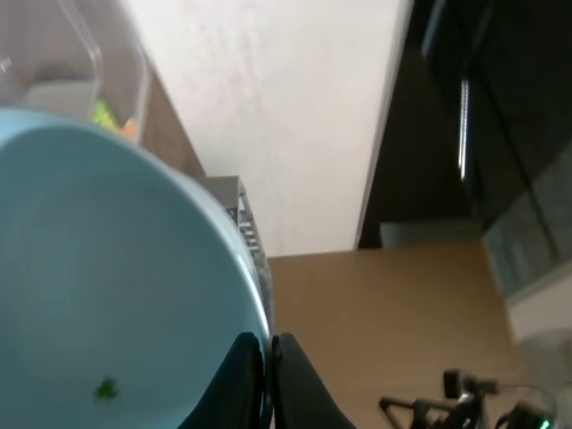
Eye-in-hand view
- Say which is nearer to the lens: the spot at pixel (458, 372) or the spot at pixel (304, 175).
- The nearer one is the spot at pixel (458, 372).
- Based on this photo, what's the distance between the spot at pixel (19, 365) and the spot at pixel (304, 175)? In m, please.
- Around 0.762 metres, point to point.
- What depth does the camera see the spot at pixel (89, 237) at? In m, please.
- Roughly 0.135 metres from the viewpoint.
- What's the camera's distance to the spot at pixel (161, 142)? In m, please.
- It's about 0.571 metres away.
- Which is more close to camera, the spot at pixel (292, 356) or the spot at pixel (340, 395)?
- Should be the spot at pixel (292, 356).
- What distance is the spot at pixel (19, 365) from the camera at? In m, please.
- 0.133 metres or so.
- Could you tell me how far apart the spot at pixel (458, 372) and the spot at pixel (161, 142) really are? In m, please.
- Approximately 0.556 metres.
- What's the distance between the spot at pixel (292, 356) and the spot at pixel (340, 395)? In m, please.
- Around 1.146 metres.
